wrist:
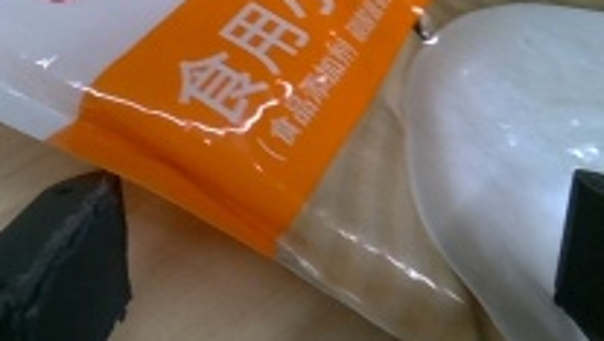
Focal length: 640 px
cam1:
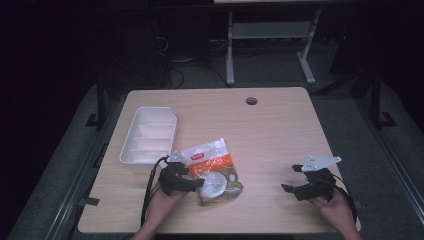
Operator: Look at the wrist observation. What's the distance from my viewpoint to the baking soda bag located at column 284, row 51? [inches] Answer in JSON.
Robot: {"answer_in": 4.4}
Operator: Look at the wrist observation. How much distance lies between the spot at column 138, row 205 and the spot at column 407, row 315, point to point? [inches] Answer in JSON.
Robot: {"answer_in": 2.1}
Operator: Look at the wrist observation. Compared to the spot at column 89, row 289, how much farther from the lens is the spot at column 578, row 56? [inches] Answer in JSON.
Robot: {"answer_in": 2.0}
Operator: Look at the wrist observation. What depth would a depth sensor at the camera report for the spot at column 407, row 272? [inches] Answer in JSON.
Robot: {"answer_in": 4.1}
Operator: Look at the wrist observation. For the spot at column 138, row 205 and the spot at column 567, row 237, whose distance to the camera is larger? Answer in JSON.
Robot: {"answer": "spot at column 138, row 205"}
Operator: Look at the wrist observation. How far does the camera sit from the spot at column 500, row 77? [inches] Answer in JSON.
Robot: {"answer_in": 4.8}
